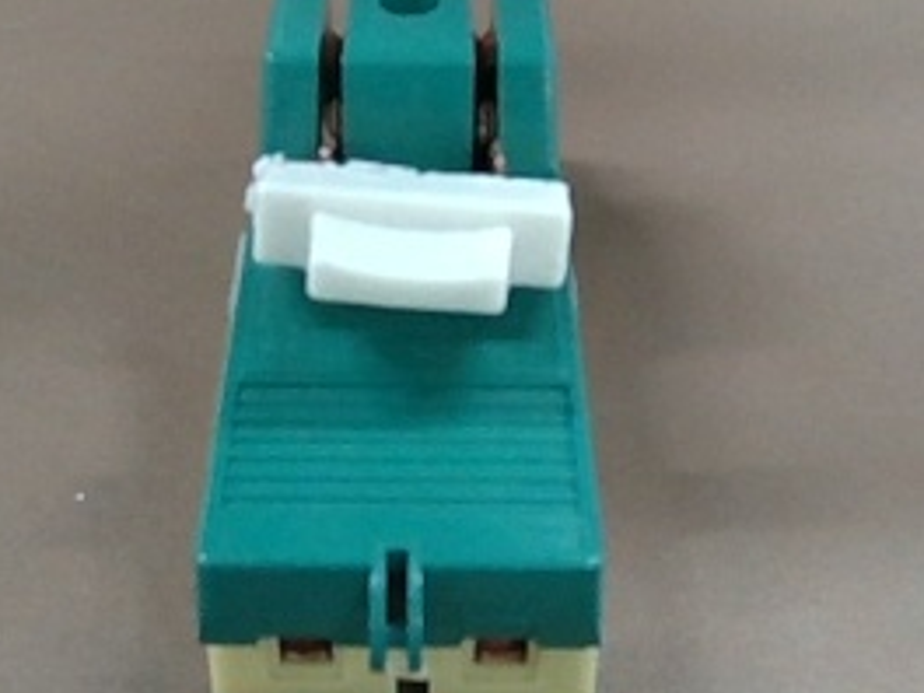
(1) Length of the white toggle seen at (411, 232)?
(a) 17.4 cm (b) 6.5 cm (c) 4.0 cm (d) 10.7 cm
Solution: c
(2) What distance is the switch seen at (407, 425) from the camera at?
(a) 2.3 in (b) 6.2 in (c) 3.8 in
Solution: b
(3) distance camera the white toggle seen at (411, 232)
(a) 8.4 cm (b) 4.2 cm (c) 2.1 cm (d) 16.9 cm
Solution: d
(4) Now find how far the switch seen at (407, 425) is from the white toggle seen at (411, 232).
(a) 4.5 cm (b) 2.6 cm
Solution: b
